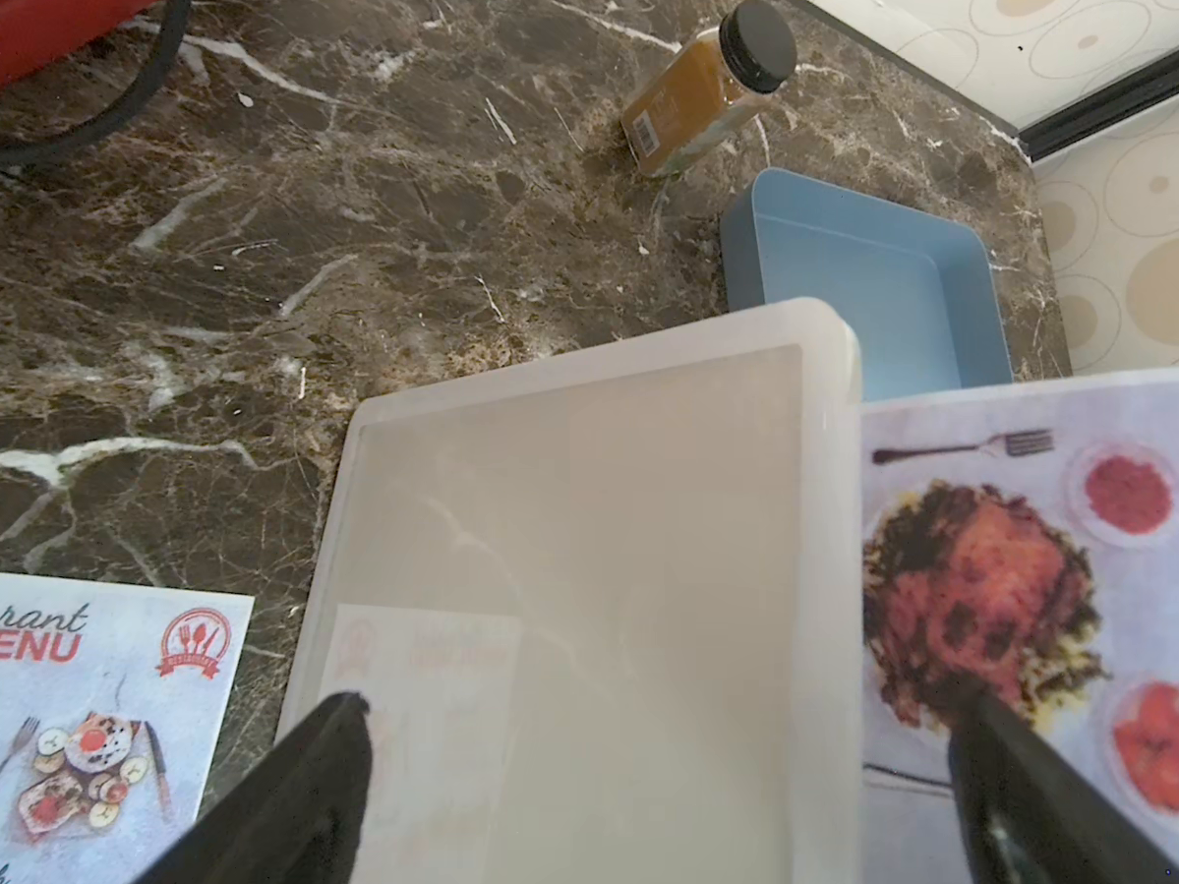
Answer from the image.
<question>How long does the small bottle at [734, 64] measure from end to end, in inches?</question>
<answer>4.2 in</answer>
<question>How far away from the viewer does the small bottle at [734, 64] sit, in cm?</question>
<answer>33.1 cm</answer>
